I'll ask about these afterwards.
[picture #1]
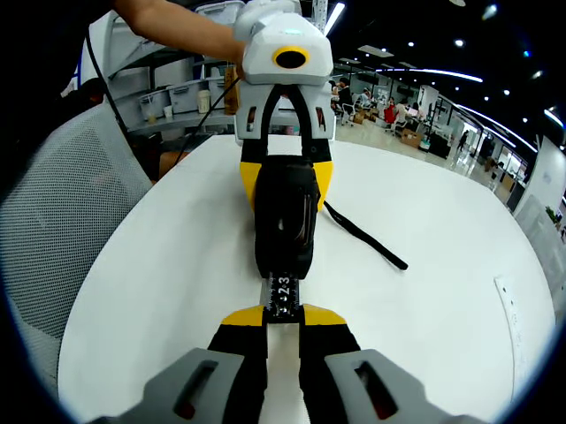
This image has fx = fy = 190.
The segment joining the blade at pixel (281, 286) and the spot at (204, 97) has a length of 1193 mm.
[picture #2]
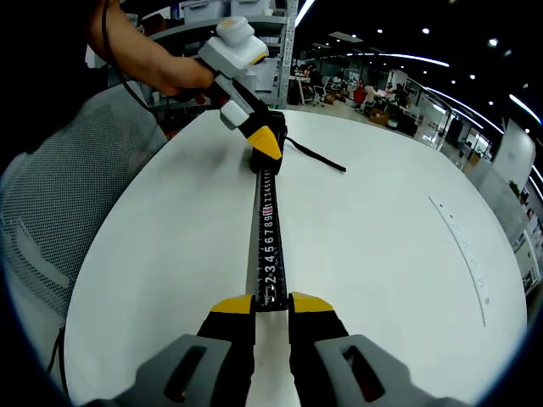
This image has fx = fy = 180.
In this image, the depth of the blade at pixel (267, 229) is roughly 170 mm.
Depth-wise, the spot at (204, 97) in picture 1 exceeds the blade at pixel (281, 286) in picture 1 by 743 mm.
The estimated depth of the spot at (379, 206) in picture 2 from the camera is 248 mm.
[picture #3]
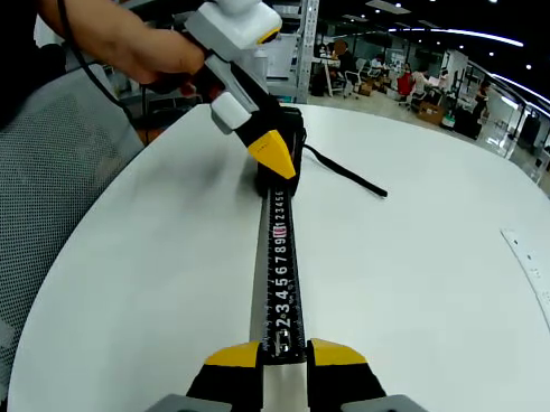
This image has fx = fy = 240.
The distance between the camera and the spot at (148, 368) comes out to 114 mm.
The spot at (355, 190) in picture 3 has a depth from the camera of 285 mm.
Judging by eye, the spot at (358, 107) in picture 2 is 4022 mm from the camera.
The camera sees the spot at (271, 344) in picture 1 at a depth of 116 mm.
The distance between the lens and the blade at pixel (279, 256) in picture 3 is 161 mm.
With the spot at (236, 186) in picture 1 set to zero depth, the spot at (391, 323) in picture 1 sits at -139 mm.
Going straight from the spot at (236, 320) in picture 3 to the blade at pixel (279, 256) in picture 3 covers 55 mm.
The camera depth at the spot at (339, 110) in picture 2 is 3757 mm.
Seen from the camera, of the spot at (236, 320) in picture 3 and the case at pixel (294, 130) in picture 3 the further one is the case at pixel (294, 130) in picture 3.
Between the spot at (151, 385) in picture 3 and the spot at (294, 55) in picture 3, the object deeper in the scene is the spot at (294, 55) in picture 3.
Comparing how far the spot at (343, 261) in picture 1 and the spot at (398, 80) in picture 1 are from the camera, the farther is the spot at (398, 80) in picture 1.
